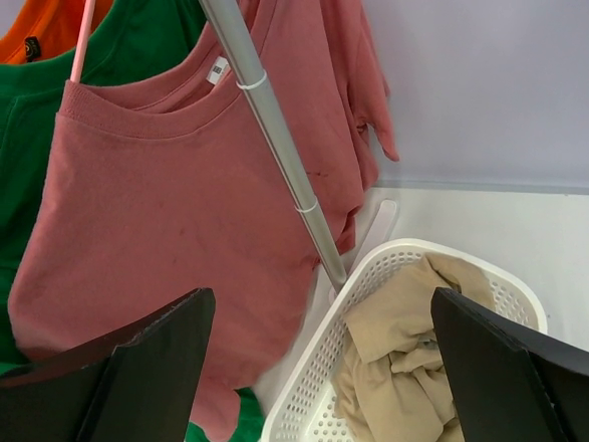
If only the gripper can be moved, which way, left or right, should it go in the camera image to line up with the rack pole at 224,15?
Options: right | left
-> left
To slide the pink t-shirt at 168,201 to the nearest side edge of the photo, which way should it move, right or left?
Options: left | right
-> left
Would the green shirt at 143,37 sit on the right once the photo is rotated through 180 degrees?
Options: yes | no
-> yes
